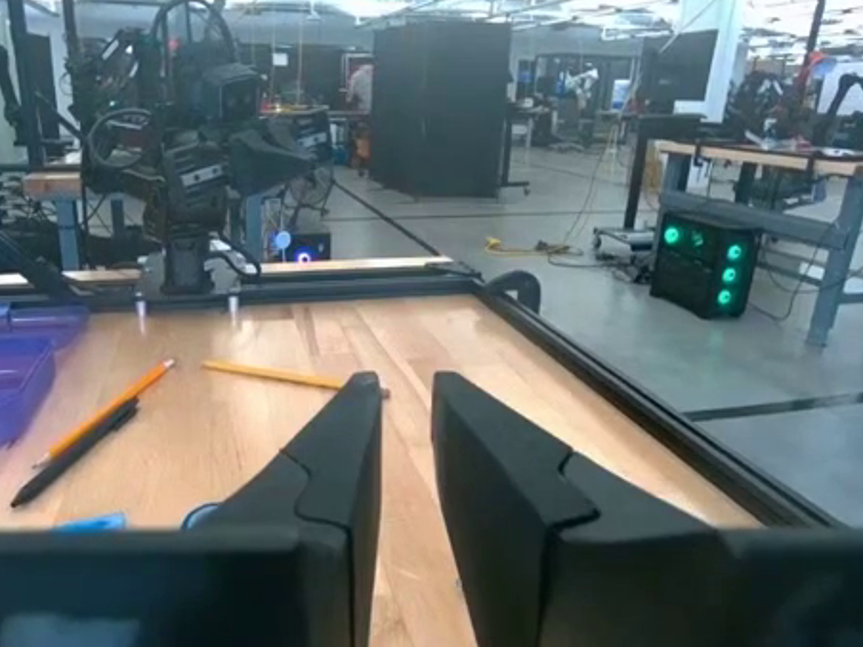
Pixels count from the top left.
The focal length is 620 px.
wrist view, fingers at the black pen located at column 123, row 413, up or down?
Go down.
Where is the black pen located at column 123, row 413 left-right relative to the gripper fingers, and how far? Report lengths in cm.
20 cm to the left, approximately.
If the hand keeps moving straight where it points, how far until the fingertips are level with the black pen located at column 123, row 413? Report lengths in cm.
34 cm or so.
